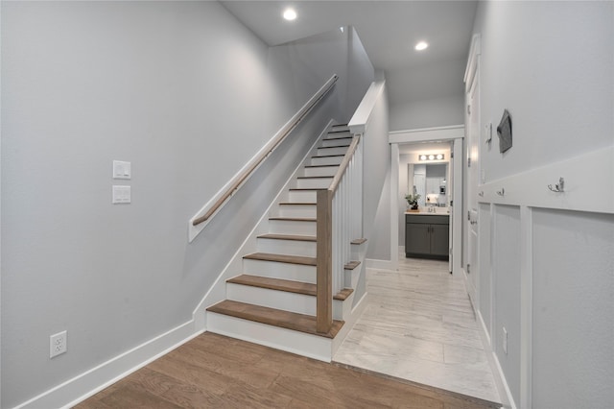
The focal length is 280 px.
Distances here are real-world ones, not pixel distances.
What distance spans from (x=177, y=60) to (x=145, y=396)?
2237 millimetres

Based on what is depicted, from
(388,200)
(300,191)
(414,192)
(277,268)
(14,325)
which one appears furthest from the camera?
(414,192)

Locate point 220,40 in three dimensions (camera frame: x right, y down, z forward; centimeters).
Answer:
(-78, -147, 255)

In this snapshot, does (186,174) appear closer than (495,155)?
No

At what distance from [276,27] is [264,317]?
2.76 m

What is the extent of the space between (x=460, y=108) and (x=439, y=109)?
264 mm

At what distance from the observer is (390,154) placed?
14.1 ft

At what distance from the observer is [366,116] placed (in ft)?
9.08

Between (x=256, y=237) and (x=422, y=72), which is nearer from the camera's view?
(x=256, y=237)

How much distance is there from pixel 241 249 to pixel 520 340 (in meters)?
2.24

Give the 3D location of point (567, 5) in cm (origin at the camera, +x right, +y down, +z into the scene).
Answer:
(77, -59, 84)

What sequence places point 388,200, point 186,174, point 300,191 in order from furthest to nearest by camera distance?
point 388,200
point 300,191
point 186,174

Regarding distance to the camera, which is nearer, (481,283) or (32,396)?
(32,396)

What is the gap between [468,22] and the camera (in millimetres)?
2740

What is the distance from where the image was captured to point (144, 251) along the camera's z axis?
6.24ft

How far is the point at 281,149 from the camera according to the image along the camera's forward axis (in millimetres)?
3568

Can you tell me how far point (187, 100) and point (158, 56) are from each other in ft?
1.12

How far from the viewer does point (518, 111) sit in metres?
1.31

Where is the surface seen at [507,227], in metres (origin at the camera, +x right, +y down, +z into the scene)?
(1.06, 0.12, 1.50)

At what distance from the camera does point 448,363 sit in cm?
187

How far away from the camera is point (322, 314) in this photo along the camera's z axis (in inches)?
76.7

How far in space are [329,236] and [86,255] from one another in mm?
1445

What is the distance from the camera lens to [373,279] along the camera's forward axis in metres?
3.78
